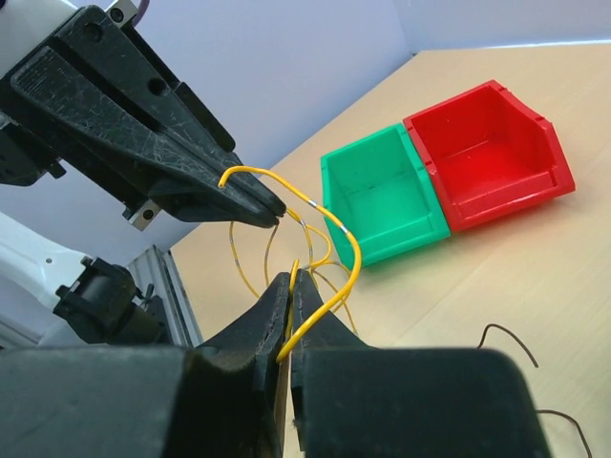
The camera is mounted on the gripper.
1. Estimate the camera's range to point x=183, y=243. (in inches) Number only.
29.1
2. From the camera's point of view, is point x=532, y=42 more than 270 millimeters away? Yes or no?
yes
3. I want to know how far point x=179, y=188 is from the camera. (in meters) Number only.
0.188
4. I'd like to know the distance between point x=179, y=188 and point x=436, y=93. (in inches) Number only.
23.9
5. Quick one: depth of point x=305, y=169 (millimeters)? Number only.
710
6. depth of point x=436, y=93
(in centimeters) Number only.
67.0
